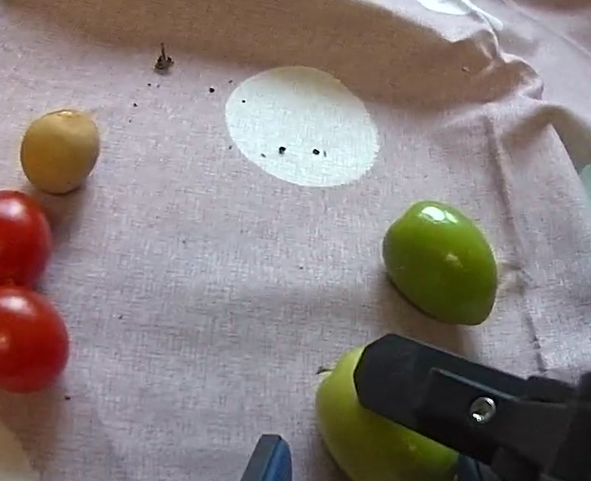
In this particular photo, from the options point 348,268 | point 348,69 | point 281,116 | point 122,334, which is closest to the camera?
point 122,334

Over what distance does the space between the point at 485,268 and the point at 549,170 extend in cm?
8.8

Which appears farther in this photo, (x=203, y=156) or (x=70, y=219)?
(x=203, y=156)

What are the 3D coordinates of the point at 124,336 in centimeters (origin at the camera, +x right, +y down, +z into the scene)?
(-5.0, 2.6, 13.7)

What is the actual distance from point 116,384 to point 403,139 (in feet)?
0.540

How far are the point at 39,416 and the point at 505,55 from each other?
26.8 centimetres

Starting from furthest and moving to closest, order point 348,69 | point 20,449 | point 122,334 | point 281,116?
point 348,69
point 281,116
point 122,334
point 20,449

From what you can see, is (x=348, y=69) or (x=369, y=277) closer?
(x=369, y=277)

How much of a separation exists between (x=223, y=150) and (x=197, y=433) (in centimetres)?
10.4

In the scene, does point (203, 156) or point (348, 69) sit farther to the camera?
point (348, 69)

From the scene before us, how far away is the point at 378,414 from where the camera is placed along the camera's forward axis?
0.113 meters

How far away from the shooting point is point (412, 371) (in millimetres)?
102

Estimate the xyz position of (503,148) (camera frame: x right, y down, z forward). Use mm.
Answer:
(93, -45, 214)

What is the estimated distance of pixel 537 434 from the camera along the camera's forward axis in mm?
65

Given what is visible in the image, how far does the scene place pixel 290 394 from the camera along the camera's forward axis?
0.142m

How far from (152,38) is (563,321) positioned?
0.690 feet

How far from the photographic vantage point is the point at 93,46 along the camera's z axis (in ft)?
0.634

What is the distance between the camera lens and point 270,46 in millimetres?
223

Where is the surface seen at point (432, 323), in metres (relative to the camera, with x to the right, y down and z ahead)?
(0.049, 0.029, 0.173)

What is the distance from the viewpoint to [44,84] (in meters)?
0.176

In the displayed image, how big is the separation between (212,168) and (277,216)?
3.0 centimetres

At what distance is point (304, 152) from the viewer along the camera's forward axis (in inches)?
7.89

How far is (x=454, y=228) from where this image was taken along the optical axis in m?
0.160
